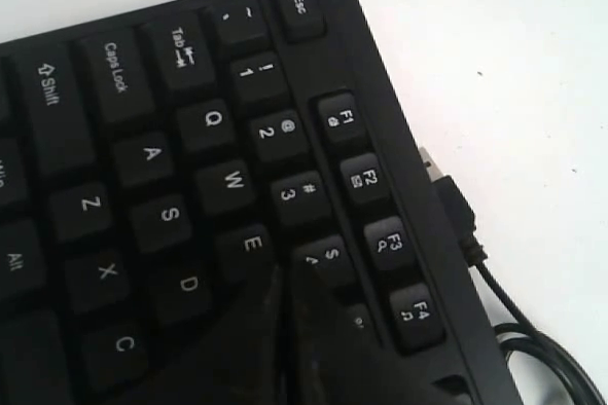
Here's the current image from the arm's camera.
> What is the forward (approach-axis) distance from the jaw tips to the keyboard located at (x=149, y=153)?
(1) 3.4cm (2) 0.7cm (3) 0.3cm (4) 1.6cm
(1)
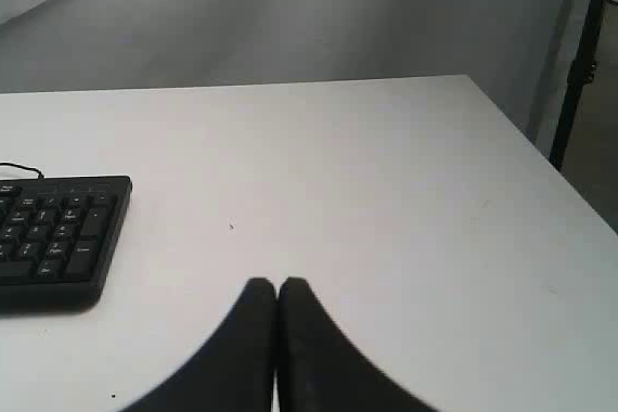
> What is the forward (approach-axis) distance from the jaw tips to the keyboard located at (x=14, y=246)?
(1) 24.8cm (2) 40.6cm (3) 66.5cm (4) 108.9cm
(1)
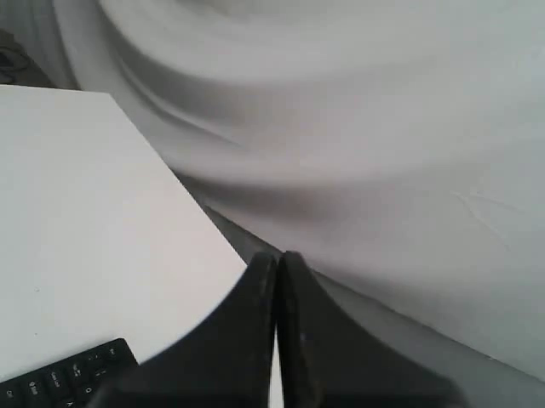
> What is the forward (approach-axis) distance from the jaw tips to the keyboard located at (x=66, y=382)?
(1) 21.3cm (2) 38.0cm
(1)
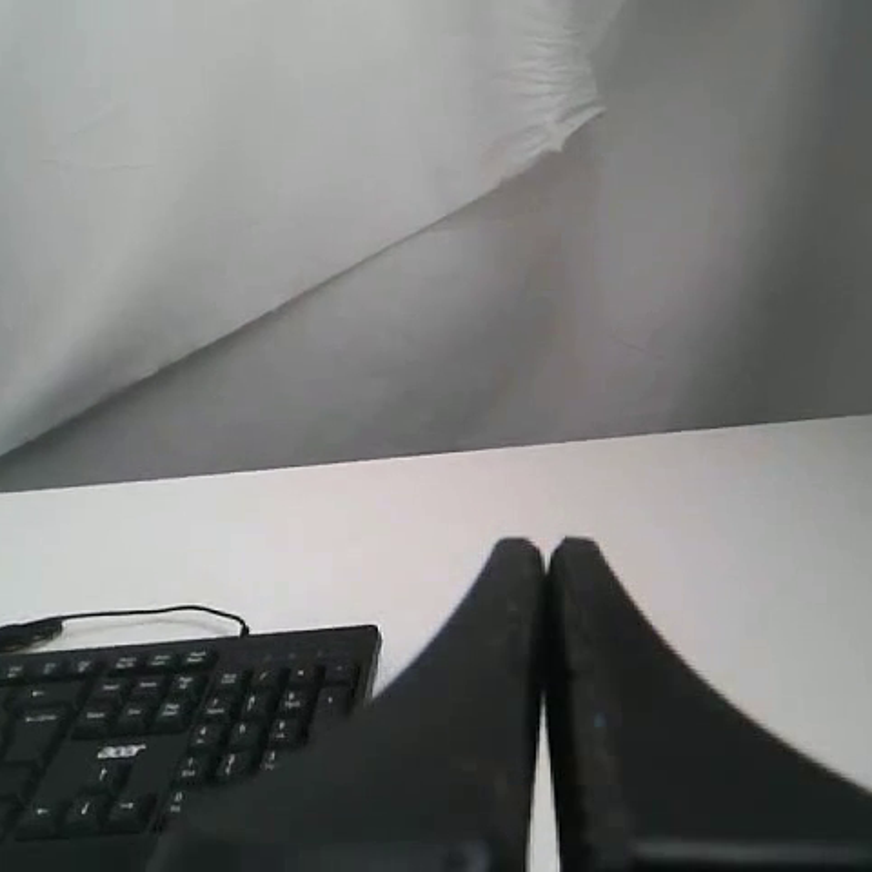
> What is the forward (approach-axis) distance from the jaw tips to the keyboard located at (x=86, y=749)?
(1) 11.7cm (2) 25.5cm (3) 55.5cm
(2)
